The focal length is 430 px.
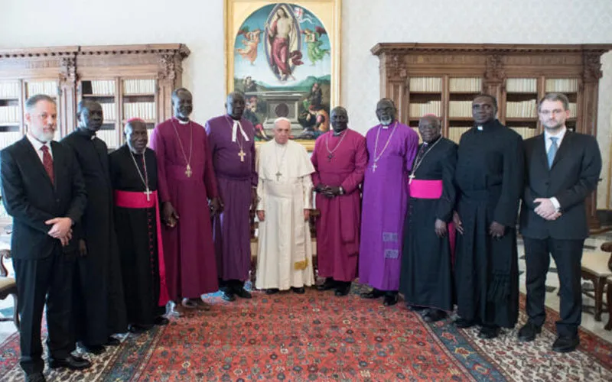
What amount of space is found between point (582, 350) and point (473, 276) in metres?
0.87

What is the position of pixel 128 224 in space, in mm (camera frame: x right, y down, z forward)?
(-1365, 261, 3332)

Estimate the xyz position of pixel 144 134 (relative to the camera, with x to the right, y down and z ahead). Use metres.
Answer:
(-1.26, -0.44, 3.38)

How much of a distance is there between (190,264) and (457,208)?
2317mm

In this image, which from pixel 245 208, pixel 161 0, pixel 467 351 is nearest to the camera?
pixel 467 351

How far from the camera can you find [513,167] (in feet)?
10.5

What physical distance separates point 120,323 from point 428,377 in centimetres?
217

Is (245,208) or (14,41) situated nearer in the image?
(245,208)

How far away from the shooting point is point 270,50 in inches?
301

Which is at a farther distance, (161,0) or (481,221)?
(161,0)

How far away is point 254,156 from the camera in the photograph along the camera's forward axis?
4.48 meters

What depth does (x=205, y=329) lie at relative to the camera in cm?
350

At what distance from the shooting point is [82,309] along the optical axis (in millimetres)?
3020

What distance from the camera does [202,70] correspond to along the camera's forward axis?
7617 millimetres

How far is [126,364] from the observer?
2.90 m

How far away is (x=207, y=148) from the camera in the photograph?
4.05 metres

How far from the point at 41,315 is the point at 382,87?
244 inches

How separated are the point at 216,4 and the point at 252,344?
6.26m

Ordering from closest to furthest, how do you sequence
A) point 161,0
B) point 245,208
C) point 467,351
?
point 467,351, point 245,208, point 161,0

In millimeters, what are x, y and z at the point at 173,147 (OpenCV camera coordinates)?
(-1168, -380, 3820)

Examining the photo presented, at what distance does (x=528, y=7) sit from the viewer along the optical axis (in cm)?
769

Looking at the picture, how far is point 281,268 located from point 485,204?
6.78 ft
